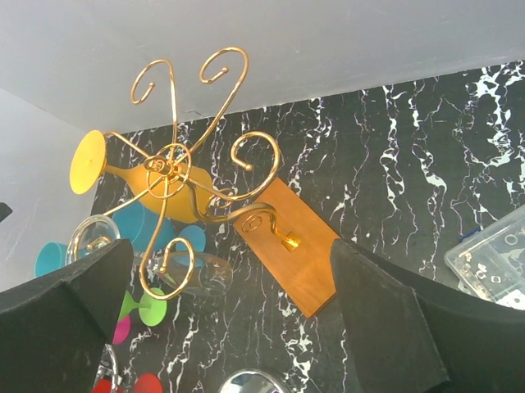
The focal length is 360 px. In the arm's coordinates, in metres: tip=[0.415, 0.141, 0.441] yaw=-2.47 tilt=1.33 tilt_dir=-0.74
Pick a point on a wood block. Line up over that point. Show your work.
Wood block: at (299, 266)
Where the gripper would land: (399, 318)
Gap right in the image ≈ -0.129 m
Gap up in the image ≈ 0.083 m
Image right, in the arm's axes = (cos(yaw), sin(yaw)) = (cos(-2.47), sin(-2.47)) = (-0.783, -0.622)
Image up, in the arm's axes = (-sin(yaw), cos(yaw)) = (0.622, -0.783)
Move = gap right × image right + gap up × image up = -0.129 × (-0.783, -0.622) + 0.083 × (0.622, -0.783) = (0.153, 0.015) m
Target = tip + move = (0.415, 0.141) + (0.153, 0.015) = (0.568, 0.156) m
Distance to move = √(0.153² + 0.015²) = 0.154 m
Lined up already (within 0.02 m)? 0.154 ≥ 0.02, so no
